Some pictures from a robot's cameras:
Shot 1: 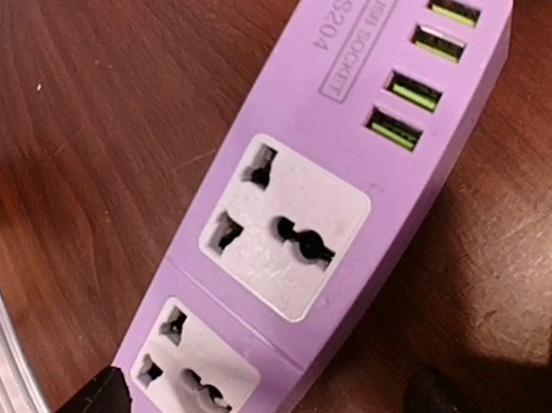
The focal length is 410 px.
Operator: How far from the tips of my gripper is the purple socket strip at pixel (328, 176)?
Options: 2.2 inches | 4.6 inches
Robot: 2.2 inches
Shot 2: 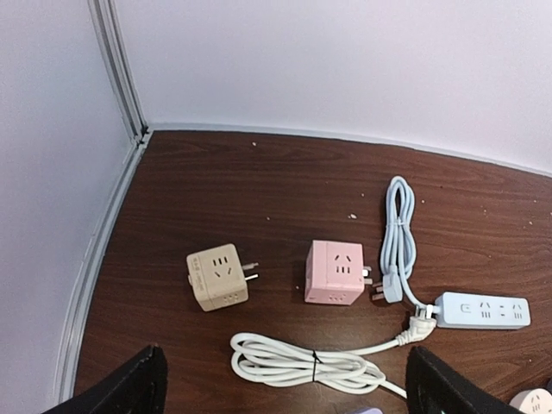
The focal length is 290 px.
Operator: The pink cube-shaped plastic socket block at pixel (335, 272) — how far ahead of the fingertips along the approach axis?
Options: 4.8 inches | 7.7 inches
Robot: 7.7 inches
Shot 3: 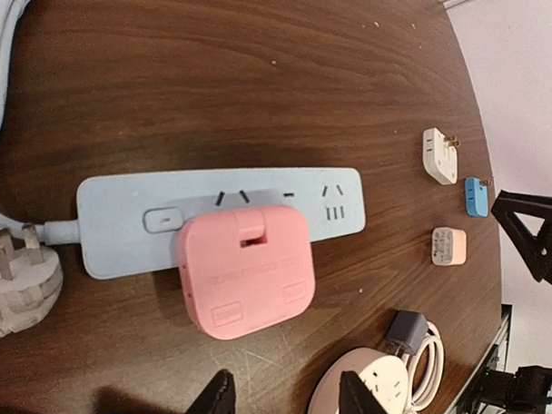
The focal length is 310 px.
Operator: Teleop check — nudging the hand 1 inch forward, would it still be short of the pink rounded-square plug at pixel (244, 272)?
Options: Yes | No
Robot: Yes
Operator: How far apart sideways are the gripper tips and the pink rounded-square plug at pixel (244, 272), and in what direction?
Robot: 0.7 inches to the left
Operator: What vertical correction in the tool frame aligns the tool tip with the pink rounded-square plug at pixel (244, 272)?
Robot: 0.6 inches up
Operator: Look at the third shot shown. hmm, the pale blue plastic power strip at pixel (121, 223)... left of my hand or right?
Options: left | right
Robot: left
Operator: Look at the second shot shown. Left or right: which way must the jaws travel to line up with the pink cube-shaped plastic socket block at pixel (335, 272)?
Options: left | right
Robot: right
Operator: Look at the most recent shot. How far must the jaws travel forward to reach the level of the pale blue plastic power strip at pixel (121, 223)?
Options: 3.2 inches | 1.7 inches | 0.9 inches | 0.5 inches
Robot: 1.7 inches
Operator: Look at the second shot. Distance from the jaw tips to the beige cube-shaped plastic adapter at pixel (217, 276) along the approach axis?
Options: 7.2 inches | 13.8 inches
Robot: 7.2 inches
